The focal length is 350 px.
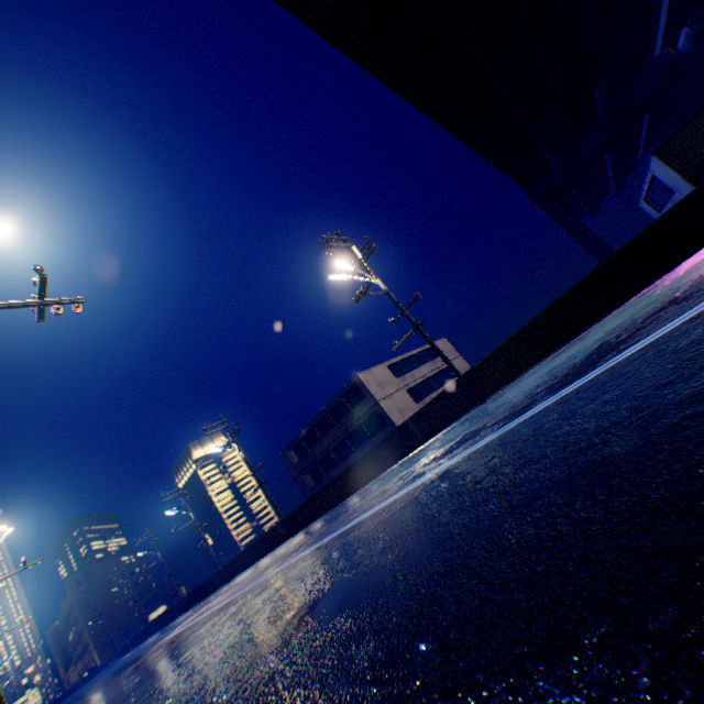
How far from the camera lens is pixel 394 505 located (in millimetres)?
6758

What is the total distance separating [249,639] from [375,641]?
12.6 ft

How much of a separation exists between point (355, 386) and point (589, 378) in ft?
89.4

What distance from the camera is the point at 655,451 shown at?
2.10 meters

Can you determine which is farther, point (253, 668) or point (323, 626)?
point (253, 668)

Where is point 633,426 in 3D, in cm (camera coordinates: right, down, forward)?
(209, 55, 262)

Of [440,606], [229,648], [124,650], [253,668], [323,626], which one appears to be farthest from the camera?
[124,650]

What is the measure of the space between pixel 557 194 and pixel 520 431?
46.6m

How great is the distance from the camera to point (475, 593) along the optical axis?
2.07m

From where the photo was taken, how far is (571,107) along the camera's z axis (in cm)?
3092

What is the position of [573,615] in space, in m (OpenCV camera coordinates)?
(0.90, 1.07, 1.43)

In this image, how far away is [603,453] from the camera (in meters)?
2.55

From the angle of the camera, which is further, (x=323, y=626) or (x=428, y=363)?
(x=428, y=363)

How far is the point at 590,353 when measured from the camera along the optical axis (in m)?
6.81

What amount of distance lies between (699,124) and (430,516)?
22804mm

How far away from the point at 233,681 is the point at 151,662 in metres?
12.9

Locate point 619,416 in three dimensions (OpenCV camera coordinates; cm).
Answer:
(225, 54, 296)

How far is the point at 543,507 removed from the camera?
2.44 meters

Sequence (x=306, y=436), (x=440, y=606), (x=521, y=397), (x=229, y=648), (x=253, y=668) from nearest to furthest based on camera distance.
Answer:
(x=440, y=606), (x=253, y=668), (x=229, y=648), (x=521, y=397), (x=306, y=436)

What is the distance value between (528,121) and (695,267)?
23.5 meters

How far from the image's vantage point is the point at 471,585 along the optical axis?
2.18m

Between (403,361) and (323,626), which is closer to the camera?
(323,626)

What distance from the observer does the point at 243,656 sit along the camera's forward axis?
14.6ft
